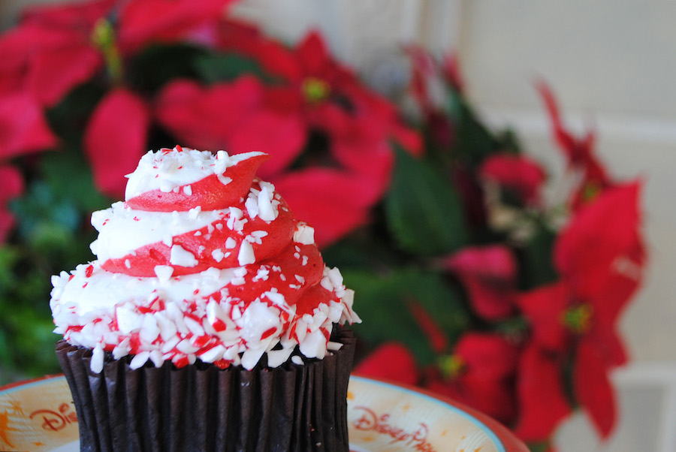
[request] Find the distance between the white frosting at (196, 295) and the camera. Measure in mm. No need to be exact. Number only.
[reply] 261
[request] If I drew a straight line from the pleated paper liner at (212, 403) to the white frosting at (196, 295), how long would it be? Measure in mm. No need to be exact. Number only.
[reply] 28
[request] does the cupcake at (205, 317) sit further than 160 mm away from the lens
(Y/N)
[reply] Y
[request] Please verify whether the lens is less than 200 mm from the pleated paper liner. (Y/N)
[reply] N
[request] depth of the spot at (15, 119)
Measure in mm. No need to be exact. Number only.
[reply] 385
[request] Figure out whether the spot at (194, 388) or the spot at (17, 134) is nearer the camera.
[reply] spot at (194, 388)
